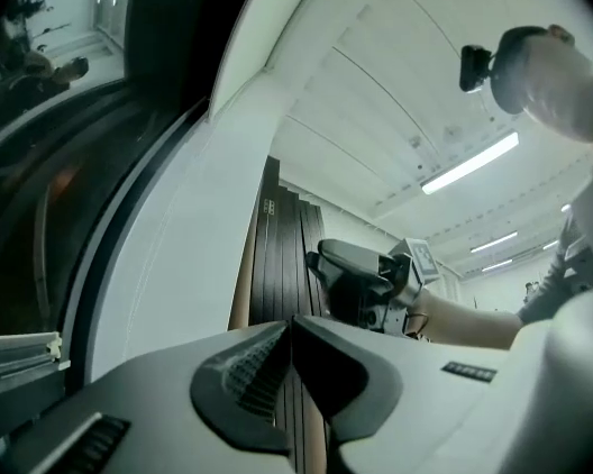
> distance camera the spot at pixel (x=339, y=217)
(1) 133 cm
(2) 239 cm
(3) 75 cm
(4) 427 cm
(2)
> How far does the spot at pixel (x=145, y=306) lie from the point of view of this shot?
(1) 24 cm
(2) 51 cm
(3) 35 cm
(1)
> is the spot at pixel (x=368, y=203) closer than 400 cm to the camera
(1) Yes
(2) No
(1)
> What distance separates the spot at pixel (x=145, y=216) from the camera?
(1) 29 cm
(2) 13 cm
(1)
